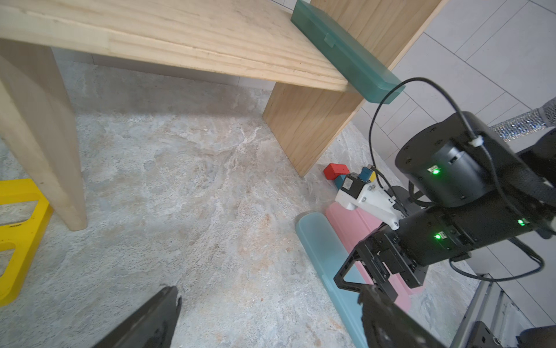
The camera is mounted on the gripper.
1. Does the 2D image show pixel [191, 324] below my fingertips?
yes
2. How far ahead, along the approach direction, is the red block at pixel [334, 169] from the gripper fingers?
0.375 m
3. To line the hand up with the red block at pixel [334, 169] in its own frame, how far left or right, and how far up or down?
0.158 m to the right / 0.100 m down
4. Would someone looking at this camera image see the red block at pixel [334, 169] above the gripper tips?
yes
